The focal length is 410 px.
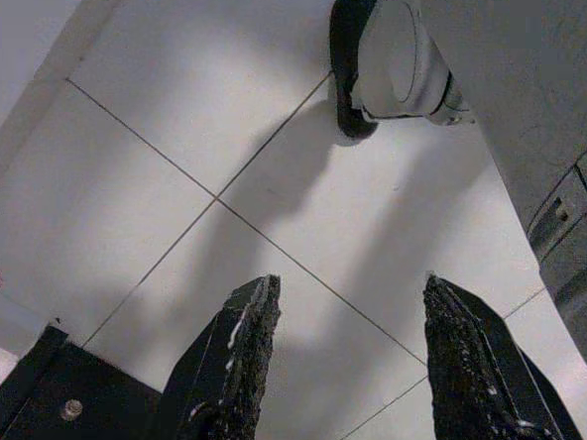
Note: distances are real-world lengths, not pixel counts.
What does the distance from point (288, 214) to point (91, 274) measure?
0.33 meters

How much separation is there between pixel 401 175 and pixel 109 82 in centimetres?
44.9

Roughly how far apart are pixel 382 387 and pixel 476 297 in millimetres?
748

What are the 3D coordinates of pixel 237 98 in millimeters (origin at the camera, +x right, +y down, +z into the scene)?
(-80, -175, 582)

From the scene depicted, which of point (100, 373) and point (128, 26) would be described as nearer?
point (128, 26)

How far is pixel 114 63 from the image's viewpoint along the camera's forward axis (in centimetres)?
55.6

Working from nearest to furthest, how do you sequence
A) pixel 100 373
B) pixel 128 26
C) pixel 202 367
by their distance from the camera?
pixel 202 367, pixel 128 26, pixel 100 373

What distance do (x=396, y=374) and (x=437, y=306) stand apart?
727mm

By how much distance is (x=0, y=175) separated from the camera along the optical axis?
0.59 meters

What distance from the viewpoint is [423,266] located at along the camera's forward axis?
2.242 ft

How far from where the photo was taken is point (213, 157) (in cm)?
60.5

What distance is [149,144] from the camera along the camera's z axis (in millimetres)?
596

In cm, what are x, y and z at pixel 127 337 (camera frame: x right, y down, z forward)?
(-28.4, 20.1, 68.7)

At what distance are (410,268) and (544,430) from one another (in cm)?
63.8

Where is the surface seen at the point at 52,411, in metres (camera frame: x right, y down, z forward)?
(-0.386, 0.307, 0.639)

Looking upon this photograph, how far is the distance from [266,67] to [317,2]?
0.11 meters

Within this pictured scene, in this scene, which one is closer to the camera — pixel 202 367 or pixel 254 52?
pixel 202 367

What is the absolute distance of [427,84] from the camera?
9.53 inches

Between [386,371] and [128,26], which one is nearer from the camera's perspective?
[128,26]

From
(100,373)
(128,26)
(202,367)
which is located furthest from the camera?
(100,373)

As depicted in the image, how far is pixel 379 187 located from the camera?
637 millimetres

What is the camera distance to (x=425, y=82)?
242mm

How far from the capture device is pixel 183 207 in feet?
2.06
